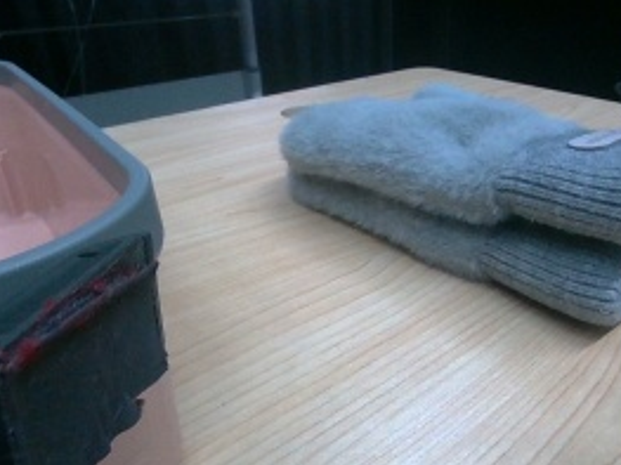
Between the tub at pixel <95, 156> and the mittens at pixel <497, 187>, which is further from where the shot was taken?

the mittens

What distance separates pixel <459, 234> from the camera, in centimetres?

23.6 cm

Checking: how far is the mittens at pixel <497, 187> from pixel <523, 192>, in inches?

0.5 in

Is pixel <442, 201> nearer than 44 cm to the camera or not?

yes

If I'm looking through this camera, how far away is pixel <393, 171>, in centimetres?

24.2 cm

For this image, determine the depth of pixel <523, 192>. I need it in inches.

7.7 in

